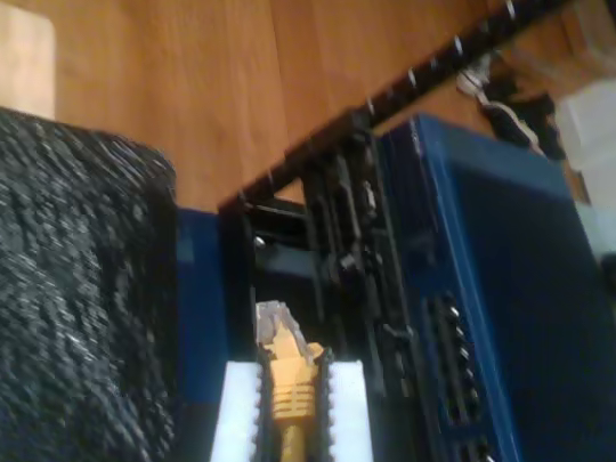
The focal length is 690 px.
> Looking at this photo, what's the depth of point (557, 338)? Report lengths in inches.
21.7 in
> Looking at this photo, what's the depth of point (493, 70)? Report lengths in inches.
157.0 in
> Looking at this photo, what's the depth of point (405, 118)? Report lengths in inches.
22.7 in
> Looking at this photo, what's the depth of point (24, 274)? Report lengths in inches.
21.0 in
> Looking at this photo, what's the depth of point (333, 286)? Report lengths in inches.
22.5 in
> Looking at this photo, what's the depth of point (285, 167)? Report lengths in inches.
26.5 in
